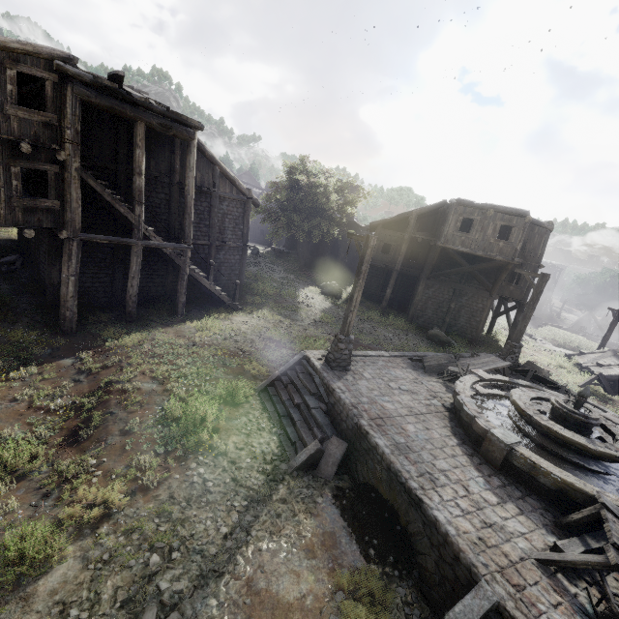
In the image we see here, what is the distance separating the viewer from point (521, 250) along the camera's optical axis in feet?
72.2

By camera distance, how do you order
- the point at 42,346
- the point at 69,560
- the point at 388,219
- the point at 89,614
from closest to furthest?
the point at 89,614 → the point at 69,560 → the point at 42,346 → the point at 388,219

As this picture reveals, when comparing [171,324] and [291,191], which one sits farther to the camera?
[291,191]

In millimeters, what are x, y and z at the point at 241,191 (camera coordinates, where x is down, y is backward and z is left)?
(-7285, -19031, 4193)

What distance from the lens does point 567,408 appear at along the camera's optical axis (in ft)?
28.7

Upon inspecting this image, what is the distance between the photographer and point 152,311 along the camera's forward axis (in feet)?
52.5

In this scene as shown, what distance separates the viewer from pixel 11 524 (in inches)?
235

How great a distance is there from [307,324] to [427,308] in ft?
34.9

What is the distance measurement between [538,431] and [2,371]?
1643 centimetres

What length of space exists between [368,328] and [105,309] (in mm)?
15816

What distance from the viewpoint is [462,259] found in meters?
21.8

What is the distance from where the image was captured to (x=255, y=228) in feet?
166

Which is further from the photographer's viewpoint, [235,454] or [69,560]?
[235,454]

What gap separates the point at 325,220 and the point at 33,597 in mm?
31014

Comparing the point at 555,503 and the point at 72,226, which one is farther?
the point at 72,226

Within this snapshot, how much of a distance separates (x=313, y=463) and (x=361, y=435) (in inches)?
61.2

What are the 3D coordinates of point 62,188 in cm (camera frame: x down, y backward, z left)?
(-448, -1142, 912)

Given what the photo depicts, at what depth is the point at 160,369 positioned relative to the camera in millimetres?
11258

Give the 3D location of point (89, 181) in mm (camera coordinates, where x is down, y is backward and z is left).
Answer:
(-4888, -11805, 8392)

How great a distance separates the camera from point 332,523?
7.12 metres

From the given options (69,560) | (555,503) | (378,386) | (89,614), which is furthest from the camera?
(378,386)

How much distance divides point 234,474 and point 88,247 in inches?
497

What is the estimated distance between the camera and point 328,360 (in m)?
11.4
